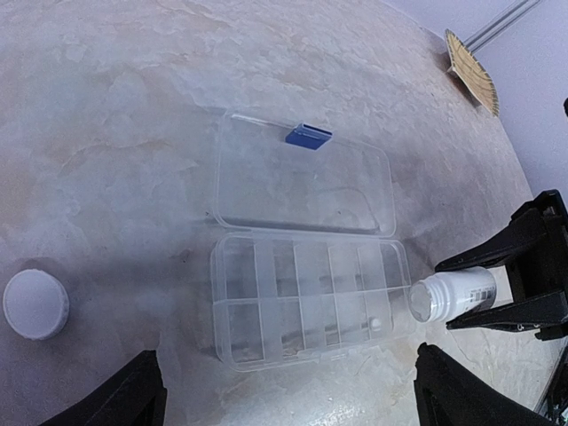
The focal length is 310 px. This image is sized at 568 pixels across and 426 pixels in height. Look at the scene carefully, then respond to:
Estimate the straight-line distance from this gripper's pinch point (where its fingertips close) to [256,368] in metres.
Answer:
0.06

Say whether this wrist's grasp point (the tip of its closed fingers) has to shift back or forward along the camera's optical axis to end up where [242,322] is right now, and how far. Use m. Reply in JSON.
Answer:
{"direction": "forward", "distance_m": 0.056}

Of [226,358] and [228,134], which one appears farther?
[228,134]

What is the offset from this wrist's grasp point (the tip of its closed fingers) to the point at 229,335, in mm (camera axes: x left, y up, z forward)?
(29, -9, 51)

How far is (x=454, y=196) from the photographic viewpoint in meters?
0.31

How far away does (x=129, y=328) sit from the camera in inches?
4.83

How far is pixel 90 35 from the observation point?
6.32 inches

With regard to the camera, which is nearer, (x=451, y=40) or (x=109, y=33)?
(x=109, y=33)

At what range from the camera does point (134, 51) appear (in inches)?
6.86

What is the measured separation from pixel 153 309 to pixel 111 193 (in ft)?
0.20

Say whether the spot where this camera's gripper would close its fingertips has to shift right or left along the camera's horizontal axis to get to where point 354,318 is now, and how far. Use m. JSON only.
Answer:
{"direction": "right", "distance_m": 0.042}

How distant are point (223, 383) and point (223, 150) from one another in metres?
0.13

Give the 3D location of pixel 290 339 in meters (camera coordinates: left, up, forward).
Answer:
(-0.003, -0.068, 0.160)

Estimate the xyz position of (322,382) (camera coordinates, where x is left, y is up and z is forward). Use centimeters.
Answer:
(-2.1, -9.5, 15.9)

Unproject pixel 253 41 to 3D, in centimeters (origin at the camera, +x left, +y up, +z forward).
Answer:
(2.6, 14.4, 23.4)

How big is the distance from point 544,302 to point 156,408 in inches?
8.06

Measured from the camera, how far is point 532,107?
556 mm

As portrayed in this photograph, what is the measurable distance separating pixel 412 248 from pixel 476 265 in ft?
0.20

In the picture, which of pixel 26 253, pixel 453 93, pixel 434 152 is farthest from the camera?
pixel 453 93

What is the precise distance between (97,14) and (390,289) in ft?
0.96

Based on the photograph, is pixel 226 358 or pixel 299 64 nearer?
pixel 226 358

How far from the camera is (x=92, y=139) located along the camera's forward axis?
0.14 meters

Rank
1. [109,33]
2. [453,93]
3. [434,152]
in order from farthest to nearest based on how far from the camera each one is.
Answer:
[453,93] > [434,152] > [109,33]

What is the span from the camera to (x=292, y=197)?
0.638 feet

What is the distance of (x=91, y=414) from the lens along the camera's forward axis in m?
0.05

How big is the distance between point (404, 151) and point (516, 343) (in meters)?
0.28

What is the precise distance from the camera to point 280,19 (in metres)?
0.27
